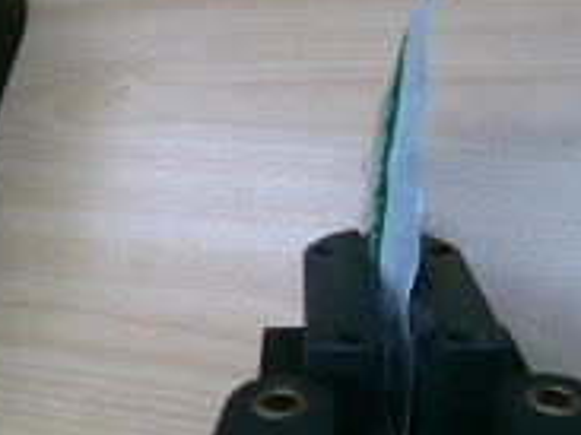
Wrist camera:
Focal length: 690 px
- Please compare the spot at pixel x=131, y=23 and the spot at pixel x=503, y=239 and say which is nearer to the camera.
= spot at pixel x=503, y=239
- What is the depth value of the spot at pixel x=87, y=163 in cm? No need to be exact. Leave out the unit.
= 22
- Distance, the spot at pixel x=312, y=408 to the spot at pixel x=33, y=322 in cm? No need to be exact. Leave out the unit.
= 15
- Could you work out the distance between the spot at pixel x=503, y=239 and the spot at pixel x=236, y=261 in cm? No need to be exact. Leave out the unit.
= 7
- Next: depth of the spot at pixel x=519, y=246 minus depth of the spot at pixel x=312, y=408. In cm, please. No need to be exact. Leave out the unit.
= 9
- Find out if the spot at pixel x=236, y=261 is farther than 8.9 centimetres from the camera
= yes
